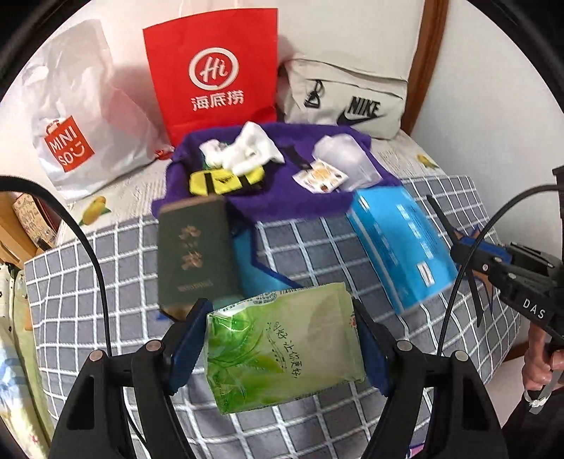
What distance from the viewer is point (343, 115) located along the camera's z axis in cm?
37.9

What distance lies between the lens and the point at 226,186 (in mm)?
284

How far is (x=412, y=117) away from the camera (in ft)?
1.816

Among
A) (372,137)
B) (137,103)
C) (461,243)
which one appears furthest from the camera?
(372,137)

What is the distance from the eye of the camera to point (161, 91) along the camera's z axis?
0.901 feet

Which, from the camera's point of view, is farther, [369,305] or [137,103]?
[137,103]

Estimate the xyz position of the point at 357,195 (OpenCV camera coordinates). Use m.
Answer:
(0.101, -0.063, 0.257)

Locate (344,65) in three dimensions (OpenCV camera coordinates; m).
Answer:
(0.140, -0.380, 0.324)

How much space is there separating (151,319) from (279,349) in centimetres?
18.9

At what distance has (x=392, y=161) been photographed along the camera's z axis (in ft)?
1.301

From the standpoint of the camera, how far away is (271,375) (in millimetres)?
84

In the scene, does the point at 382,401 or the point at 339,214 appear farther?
the point at 339,214

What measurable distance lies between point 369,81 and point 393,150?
175mm

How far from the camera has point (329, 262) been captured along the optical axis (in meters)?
0.262

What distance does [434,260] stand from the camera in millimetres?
200

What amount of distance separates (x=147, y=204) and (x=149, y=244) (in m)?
0.091

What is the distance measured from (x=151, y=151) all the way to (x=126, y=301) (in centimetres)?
28.9
